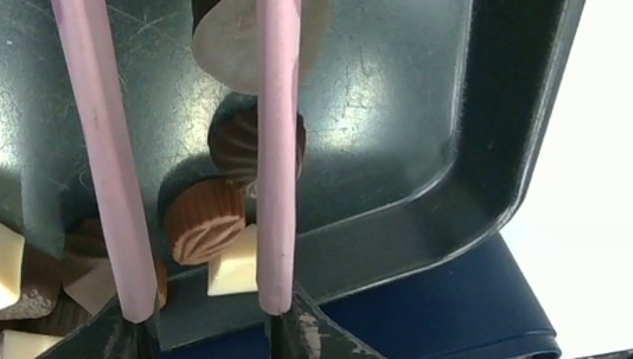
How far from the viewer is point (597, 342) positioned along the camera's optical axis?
1.723 feet

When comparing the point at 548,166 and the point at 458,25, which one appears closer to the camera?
the point at 458,25

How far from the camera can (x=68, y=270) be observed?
0.600 feet

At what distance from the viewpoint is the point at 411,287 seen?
262mm

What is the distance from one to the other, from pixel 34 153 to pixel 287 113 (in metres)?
0.097

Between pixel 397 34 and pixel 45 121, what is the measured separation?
3.89 inches

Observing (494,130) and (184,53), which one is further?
(494,130)

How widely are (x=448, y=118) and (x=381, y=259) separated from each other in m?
0.063

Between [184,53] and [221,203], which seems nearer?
[184,53]

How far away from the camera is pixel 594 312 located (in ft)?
1.469

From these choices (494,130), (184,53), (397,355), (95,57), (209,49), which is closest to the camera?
(95,57)

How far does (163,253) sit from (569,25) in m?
0.150

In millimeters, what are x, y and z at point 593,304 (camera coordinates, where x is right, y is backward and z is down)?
(183, -434, 84)

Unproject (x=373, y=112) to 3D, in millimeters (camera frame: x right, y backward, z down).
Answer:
(17, -195, -21)

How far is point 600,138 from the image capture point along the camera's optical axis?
0.829 feet

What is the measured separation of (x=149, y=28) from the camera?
0.465ft

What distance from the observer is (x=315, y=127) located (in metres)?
0.192

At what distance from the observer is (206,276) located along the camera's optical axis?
0.237m

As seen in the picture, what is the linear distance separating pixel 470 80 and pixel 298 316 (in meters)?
0.114

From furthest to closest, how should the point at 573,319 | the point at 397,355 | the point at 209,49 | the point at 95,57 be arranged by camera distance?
the point at 573,319 > the point at 397,355 > the point at 209,49 > the point at 95,57

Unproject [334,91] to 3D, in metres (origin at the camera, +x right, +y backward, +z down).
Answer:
(0.004, -0.182, -0.026)

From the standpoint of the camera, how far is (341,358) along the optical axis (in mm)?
88

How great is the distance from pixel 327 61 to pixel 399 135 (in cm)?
4.9
